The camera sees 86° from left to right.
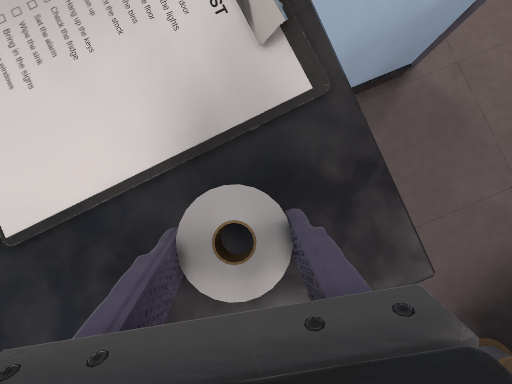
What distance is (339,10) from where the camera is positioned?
0.59m

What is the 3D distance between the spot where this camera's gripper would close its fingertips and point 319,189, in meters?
0.10

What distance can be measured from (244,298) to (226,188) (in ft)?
0.21

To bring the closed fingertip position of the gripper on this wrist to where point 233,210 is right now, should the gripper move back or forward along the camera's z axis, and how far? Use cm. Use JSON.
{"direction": "back", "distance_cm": 2.1}

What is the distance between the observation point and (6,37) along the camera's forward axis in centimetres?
25.1

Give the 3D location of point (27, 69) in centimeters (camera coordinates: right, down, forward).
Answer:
(-20.6, -11.0, 24.9)

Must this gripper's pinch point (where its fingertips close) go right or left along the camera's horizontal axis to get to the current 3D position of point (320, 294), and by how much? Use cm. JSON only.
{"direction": "right", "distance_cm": 3.5}

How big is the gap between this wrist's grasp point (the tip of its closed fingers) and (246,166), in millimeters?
81

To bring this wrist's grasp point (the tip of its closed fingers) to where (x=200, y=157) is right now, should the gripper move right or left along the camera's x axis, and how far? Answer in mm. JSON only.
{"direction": "left", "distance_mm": 37}

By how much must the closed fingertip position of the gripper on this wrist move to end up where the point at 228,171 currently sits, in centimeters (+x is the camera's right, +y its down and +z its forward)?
(-1.2, -4.7, 6.2)

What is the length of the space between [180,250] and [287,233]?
63mm

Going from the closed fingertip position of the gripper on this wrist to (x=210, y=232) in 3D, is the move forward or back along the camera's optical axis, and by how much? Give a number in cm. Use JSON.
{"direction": "back", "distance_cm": 2.2}

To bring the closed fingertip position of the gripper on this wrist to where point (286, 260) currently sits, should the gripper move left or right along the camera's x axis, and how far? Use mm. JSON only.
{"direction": "right", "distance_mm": 30}

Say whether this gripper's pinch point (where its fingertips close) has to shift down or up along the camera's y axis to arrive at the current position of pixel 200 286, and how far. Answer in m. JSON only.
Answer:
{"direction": "down", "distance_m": 0.026}

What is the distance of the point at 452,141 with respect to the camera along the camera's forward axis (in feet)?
3.99

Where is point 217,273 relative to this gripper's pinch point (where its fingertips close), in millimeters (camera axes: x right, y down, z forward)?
(-9, 18, -24)

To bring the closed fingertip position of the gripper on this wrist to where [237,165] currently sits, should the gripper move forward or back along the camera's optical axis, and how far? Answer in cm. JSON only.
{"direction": "forward", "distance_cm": 6.2}

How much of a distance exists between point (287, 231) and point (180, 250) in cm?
6.3

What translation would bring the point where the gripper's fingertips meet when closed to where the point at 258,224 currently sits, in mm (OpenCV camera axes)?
(14, -10, -22)

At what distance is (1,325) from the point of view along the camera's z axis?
0.24 meters
